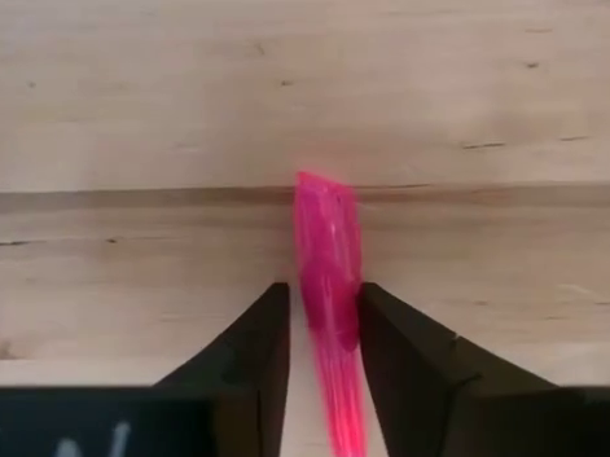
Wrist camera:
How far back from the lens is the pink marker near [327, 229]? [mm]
94 mm
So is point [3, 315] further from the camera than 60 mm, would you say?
Yes
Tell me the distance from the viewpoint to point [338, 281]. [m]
0.098 m
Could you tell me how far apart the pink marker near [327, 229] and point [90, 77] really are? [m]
0.061 m
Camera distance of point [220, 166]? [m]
0.096 m
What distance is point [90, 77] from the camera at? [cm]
8.8 cm
